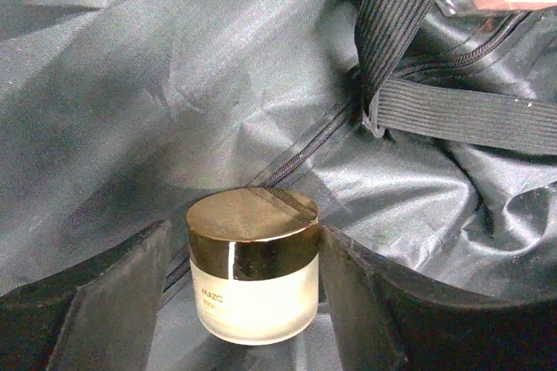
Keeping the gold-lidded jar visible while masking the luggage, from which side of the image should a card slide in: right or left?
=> left
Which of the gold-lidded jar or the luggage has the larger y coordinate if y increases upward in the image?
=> the luggage
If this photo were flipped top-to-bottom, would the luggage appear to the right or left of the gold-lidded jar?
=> left
